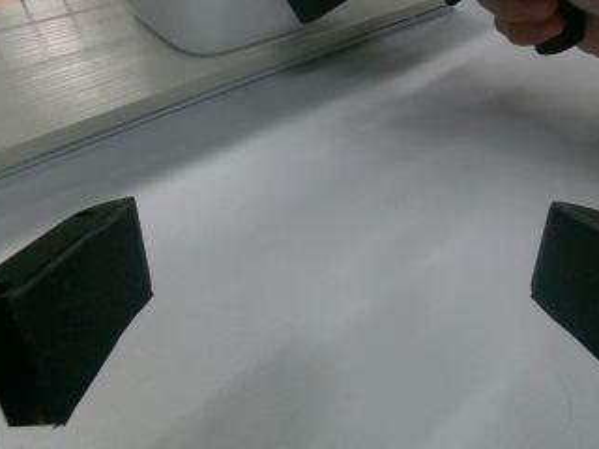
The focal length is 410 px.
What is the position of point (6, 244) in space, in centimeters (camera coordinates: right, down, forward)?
(-12.2, 0.8, 17.3)

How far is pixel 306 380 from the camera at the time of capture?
14.0 cm

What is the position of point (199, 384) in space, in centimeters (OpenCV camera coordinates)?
(-3.4, 5.4, 13.8)

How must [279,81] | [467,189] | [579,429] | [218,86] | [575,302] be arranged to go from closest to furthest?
1. [575,302]
2. [579,429]
3. [467,189]
4. [218,86]
5. [279,81]

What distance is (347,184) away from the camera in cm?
20.3

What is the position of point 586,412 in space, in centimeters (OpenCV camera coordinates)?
(9.8, 6.4, 13.4)

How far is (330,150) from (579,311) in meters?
0.156

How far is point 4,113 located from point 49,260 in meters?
0.185

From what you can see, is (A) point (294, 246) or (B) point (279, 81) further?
(B) point (279, 81)

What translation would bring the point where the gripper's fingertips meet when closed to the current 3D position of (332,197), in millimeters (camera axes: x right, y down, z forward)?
(2, -15, 86)

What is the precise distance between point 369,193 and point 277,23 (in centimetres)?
12.9

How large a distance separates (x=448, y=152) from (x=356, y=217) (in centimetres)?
7.5

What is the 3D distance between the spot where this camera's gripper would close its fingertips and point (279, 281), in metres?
0.062

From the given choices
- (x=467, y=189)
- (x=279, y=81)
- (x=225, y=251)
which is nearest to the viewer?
(x=225, y=251)

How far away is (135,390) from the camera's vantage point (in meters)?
0.136

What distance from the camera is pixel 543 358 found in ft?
0.482

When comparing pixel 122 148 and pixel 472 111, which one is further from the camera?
pixel 472 111

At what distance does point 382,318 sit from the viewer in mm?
156

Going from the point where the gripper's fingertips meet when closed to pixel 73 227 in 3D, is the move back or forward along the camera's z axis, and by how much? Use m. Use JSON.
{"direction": "back", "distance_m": 0.034}

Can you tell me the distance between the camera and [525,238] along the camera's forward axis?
18.4cm

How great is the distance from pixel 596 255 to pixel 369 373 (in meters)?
0.087

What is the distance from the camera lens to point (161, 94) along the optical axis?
220 millimetres

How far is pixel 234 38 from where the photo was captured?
241mm

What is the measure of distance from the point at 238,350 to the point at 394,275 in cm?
7.0

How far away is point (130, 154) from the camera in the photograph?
211 mm

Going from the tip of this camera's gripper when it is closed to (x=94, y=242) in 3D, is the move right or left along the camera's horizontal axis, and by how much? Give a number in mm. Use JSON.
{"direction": "left", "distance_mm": 51}

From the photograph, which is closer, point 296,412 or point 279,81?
point 296,412
